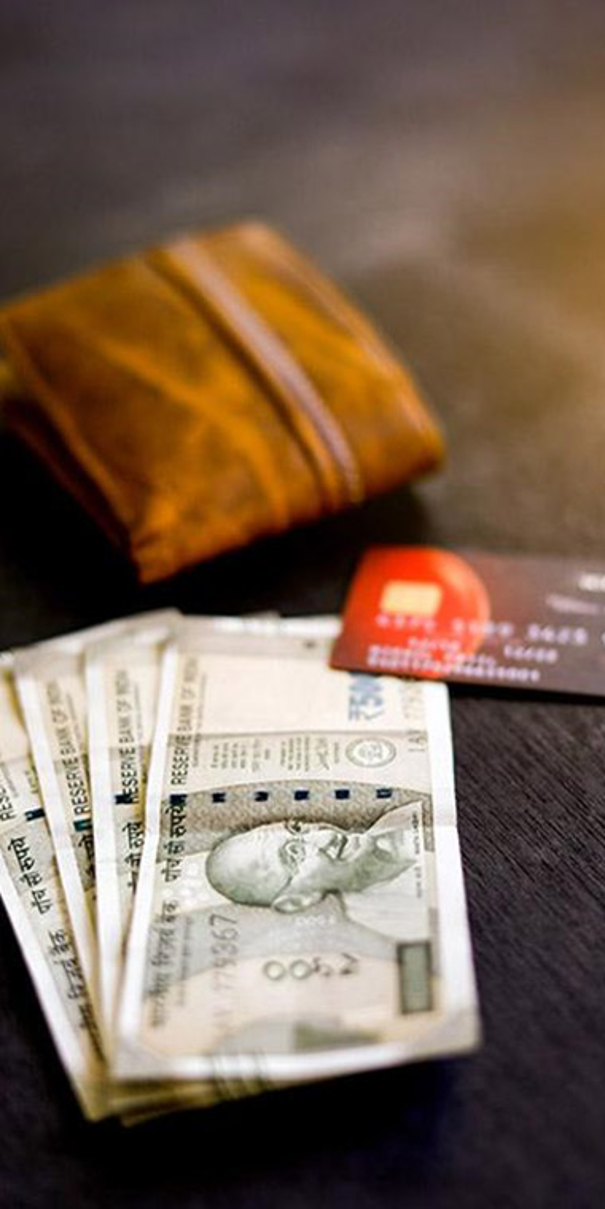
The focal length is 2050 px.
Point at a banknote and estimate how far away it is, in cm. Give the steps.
Pixel: (293, 870)
Endpoints: (293, 622), (293, 1080)
Apparent span = 1080 − 622 = 458 px
Real span ≈ 9.7 cm
Depth = focal length × real span ÷ apparent span = 2050 × 9.7 ÷ 458 = 43.4 cm
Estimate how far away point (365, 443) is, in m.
0.524
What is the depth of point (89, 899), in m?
0.434
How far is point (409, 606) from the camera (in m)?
0.508
